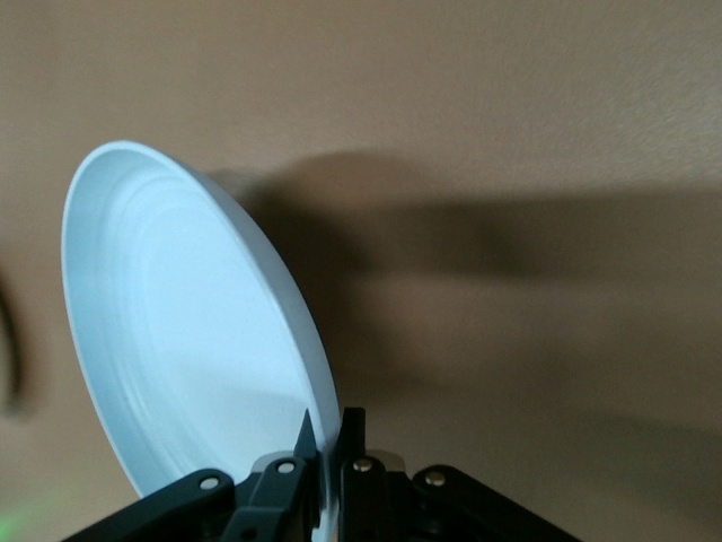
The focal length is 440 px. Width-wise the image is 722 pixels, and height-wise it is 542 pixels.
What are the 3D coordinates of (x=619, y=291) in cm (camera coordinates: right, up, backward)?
(8.4, -0.6, -14.2)

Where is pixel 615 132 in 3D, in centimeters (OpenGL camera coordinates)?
(7.8, 4.4, -13.5)

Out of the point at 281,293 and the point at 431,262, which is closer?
the point at 281,293

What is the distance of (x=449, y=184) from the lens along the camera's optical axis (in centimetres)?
16.7

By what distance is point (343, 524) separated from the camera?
0.09m

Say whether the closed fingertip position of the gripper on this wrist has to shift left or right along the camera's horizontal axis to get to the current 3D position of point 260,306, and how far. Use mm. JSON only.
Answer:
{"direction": "left", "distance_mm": 33}

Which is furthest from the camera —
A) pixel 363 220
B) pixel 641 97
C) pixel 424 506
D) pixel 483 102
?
pixel 363 220

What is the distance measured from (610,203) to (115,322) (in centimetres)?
24.2

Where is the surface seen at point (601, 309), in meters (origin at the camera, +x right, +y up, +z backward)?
(0.080, -0.012, -0.146)

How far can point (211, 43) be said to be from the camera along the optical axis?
22.4cm

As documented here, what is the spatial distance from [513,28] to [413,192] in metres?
0.07

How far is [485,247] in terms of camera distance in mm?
164

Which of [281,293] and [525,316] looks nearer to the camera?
[281,293]

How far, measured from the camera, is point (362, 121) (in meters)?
0.18

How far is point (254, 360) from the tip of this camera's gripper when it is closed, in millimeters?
55

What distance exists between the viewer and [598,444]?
0.504 feet

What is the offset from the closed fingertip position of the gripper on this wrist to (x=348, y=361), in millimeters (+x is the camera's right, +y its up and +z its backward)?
(3, 17, -46)

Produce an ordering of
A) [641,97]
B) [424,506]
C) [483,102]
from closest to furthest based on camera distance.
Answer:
[424,506] → [641,97] → [483,102]

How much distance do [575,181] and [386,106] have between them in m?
0.08

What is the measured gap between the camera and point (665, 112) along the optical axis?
127 mm

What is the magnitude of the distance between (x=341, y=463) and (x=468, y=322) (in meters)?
0.07

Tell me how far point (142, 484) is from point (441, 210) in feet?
0.68

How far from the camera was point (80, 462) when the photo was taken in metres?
0.40

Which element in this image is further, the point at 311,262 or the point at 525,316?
the point at 311,262

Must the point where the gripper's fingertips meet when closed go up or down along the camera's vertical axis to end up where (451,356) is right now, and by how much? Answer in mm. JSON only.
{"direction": "up", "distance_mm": 26}

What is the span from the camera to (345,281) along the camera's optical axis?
20.2 centimetres
